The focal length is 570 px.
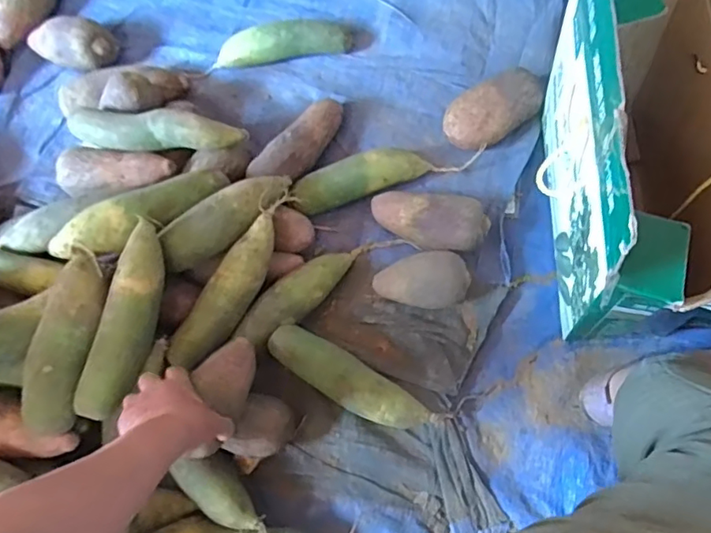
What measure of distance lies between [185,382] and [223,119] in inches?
17.05

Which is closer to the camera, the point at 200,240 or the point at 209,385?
the point at 209,385

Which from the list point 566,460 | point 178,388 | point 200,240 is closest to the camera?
point 178,388

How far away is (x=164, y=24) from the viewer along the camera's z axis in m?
0.973

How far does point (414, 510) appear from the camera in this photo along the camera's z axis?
67.4 cm

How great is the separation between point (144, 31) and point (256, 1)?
18.4 cm

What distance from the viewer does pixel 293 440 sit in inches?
28.43

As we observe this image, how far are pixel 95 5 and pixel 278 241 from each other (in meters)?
0.529

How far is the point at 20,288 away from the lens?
0.771 metres

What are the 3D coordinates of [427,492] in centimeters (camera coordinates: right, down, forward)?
(9.0, 27.6, 67.8)

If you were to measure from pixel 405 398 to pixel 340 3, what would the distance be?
2.060 feet

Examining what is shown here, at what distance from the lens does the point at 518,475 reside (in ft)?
2.176

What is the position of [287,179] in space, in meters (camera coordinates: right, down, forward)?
(-0.085, -0.116, 0.791)

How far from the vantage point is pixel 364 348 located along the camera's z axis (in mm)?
746

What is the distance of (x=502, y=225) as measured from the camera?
0.758 metres

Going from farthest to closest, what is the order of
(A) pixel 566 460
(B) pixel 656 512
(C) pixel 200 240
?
(C) pixel 200 240
(A) pixel 566 460
(B) pixel 656 512

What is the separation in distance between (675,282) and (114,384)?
1.925 feet

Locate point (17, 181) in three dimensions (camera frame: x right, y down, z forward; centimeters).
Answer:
(-47.1, -11.9, 90.9)

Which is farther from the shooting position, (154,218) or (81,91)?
(81,91)

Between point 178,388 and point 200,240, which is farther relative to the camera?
point 200,240

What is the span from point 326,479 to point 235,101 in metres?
0.559

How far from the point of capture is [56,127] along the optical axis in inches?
37.22

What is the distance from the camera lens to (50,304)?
68.6 cm
